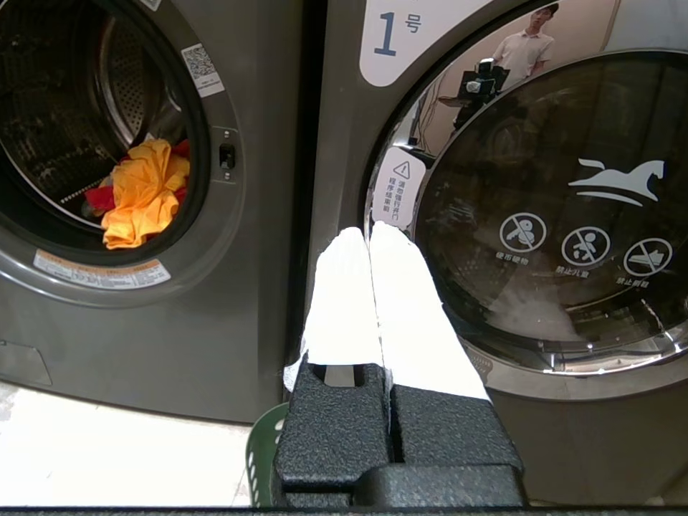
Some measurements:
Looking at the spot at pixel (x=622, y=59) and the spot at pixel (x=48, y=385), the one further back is the spot at pixel (x=48, y=385).
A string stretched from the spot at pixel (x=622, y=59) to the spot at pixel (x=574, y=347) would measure 388 mm.
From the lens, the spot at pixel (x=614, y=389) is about 664 mm away.
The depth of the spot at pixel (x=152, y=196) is 796 mm.
